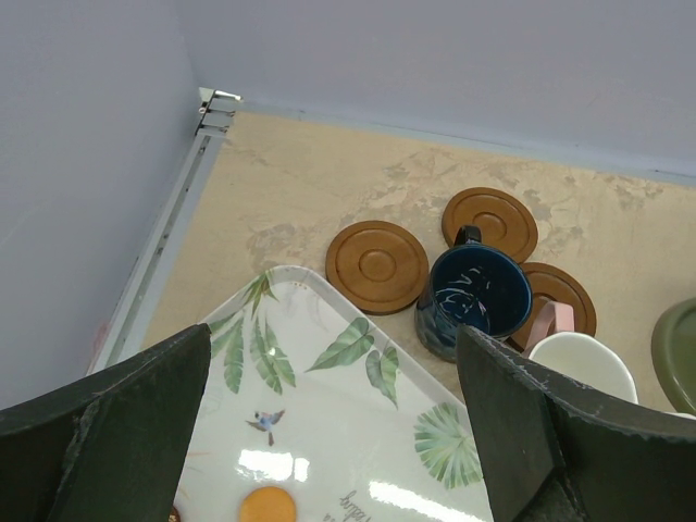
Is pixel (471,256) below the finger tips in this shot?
No
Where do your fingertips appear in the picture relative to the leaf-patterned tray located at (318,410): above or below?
Above
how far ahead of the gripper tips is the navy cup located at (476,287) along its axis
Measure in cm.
17.4 centimeters
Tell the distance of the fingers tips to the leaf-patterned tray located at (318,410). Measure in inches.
9.9 inches
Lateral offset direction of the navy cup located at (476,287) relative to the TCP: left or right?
Right
